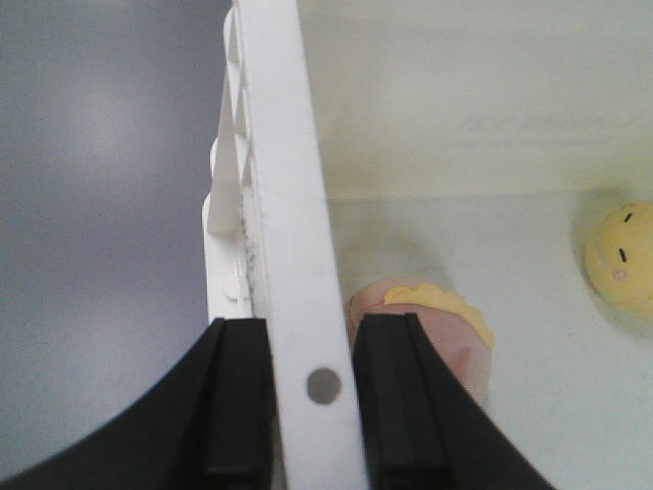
From where this photo was taken, how far away is the pink toy? Measure in millimetres. It may not be in the frame, in which case answer "can't see it".
280
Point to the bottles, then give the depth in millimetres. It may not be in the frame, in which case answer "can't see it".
can't see it
